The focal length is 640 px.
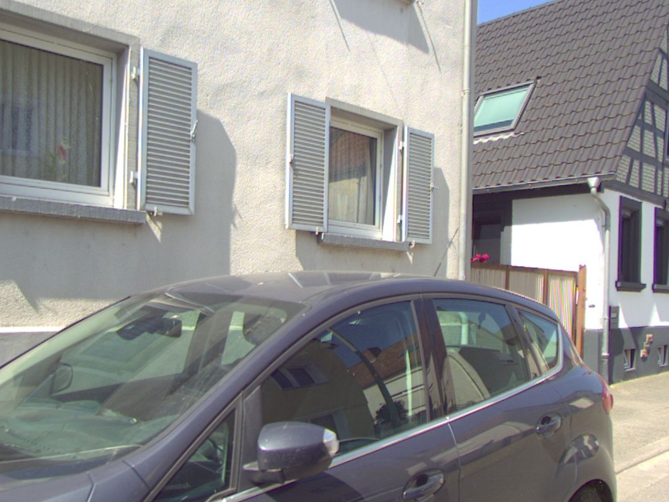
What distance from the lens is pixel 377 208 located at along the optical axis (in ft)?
23.5

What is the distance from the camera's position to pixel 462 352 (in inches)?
136

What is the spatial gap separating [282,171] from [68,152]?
1.95 metres

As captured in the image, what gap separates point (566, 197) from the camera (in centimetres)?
1185

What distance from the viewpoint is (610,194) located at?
11.7m

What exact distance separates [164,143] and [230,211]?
2.82ft

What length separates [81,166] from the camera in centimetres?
488

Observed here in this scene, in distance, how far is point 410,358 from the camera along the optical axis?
12.0 feet

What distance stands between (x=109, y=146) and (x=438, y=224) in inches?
161

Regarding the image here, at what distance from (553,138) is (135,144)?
30.2ft

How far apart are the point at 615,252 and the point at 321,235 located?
7.42m

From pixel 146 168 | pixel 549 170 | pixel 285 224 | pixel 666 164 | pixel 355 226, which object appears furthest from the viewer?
pixel 666 164

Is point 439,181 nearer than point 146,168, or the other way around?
point 146,168

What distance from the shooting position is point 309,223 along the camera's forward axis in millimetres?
6026

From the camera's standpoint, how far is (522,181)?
488 inches

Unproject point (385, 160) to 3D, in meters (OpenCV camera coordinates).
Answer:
(0.52, -0.94, 7.21)

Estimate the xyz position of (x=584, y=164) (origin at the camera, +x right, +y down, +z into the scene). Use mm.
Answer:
(3962, -1329, 11374)

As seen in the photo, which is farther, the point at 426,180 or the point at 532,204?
the point at 532,204

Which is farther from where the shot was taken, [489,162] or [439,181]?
[489,162]

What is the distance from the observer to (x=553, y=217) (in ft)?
39.3

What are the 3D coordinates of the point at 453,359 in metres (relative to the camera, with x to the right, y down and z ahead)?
(0.61, 0.56, 3.51)

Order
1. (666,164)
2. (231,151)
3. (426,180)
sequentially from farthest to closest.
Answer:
(666,164) > (426,180) > (231,151)

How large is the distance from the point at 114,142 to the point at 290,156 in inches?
66.0
